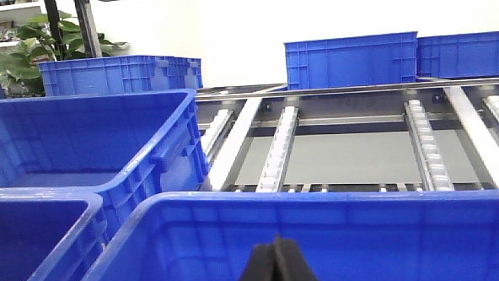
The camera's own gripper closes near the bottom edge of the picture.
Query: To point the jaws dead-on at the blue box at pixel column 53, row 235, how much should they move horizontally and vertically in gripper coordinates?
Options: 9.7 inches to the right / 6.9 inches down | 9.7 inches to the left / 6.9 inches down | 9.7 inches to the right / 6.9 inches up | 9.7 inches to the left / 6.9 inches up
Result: 9.7 inches to the left / 6.9 inches down
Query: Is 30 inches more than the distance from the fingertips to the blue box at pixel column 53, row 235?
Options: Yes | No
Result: Yes
